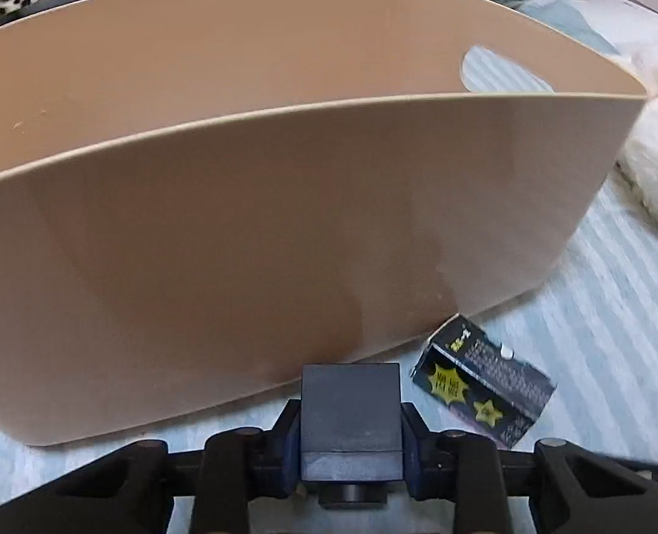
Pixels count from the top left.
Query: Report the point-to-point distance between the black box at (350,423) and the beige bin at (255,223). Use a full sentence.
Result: Between the black box at (350,423) and the beige bin at (255,223), the distance is 6.8 centimetres.
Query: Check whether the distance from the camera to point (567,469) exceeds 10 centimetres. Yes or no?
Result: No.
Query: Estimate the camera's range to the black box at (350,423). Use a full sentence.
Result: Seen from the camera, the black box at (350,423) lies at a depth of 12.8 centimetres.
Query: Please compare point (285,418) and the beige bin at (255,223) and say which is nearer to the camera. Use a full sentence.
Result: Between point (285,418) and the beige bin at (255,223), the one more in the foreground is the beige bin at (255,223).
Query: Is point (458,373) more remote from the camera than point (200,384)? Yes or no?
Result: Yes.
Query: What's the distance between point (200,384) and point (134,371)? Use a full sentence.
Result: Taking depth into account, point (200,384) and point (134,371) are 2.5 centimetres apart.
